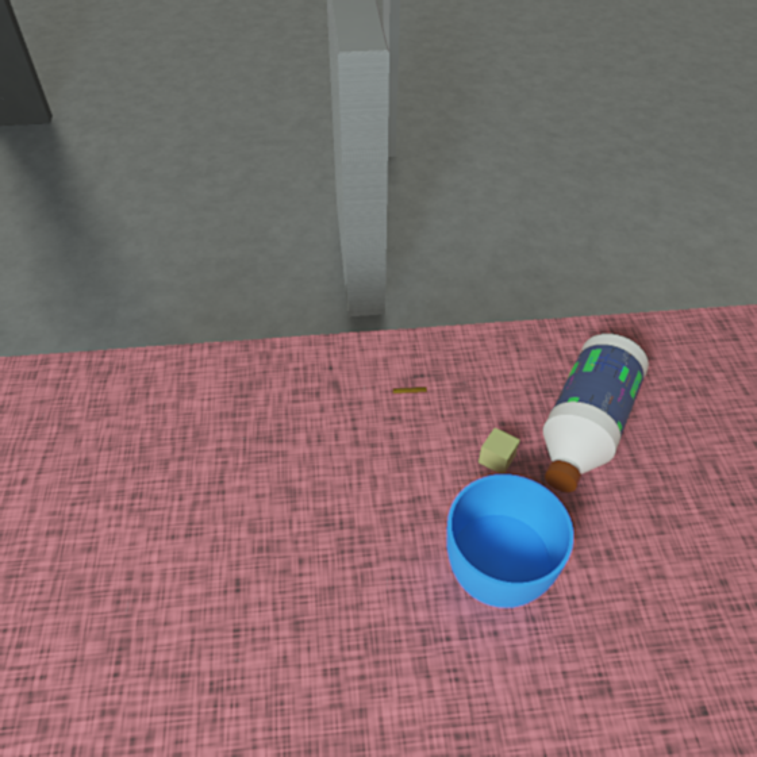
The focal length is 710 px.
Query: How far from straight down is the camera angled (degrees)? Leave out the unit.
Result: 41
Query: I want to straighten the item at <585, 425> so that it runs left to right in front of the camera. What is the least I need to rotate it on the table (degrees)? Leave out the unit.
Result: 61
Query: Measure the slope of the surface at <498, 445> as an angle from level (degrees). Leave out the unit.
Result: 1
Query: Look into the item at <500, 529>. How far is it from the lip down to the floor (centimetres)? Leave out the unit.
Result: 5.4
